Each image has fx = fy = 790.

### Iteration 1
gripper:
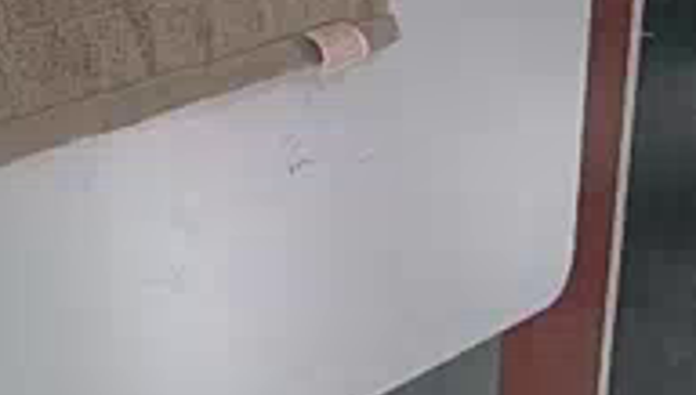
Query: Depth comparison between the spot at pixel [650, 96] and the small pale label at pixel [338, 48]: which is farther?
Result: spot at pixel [650, 96]
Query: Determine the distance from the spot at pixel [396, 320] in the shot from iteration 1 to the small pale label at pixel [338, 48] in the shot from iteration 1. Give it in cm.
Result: 17.1
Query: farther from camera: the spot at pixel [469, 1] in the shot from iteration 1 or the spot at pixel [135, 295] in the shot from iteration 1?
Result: spot at pixel [469, 1] in the shot from iteration 1

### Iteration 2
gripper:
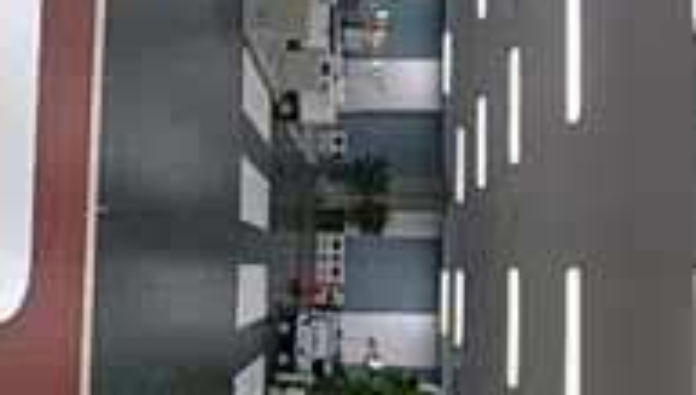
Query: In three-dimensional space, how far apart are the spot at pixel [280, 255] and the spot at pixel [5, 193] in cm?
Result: 932.8
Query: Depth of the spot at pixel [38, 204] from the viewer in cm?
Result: 249.3
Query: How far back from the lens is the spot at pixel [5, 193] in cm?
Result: 47.6
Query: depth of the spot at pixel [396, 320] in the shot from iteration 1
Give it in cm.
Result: 45.1
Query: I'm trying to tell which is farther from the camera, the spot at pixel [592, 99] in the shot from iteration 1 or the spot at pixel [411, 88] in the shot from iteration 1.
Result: spot at pixel [592, 99] in the shot from iteration 1

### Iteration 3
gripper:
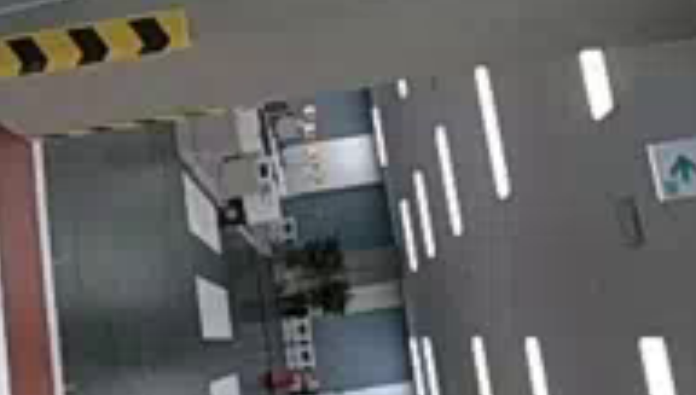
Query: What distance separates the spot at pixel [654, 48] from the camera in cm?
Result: 367.6
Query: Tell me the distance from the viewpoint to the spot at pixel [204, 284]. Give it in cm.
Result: 717.2
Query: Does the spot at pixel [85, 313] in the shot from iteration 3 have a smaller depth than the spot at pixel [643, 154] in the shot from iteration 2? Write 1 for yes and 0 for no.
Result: 1
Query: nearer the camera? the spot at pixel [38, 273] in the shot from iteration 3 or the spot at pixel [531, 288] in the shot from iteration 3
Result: spot at pixel [38, 273] in the shot from iteration 3
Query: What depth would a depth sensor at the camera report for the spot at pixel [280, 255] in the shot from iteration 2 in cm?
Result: 975.3
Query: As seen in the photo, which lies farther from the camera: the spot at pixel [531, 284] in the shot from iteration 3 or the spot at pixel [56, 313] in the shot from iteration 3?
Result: spot at pixel [531, 284] in the shot from iteration 3
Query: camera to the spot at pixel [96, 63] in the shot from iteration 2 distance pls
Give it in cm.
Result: 301.4
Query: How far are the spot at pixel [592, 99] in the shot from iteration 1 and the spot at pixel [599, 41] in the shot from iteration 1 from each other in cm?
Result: 19.0
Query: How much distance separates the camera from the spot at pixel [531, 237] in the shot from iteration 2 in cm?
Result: 796.9
